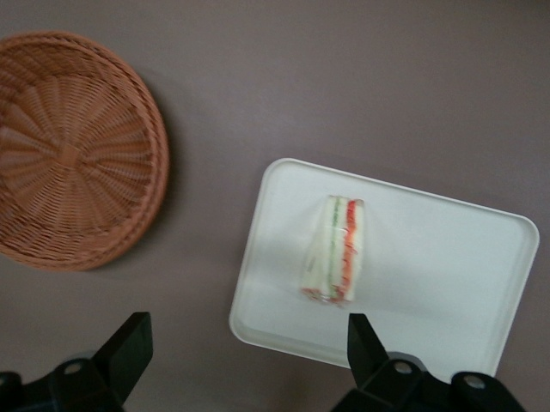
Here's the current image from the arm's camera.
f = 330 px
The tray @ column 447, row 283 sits four hundred sixty millimetres from the camera.
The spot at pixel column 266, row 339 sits four hundred seventy-four millimetres from the camera.
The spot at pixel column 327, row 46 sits four hundred thirty-six millimetres from the camera.
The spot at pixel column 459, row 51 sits four hundred thirty millimetres from the camera.
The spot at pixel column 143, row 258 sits four hundred seventy-two millimetres from the camera.
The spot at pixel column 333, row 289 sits four hundred sixty-two millimetres from the camera.
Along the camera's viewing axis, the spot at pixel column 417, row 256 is four hundred fifty-seven millimetres out.
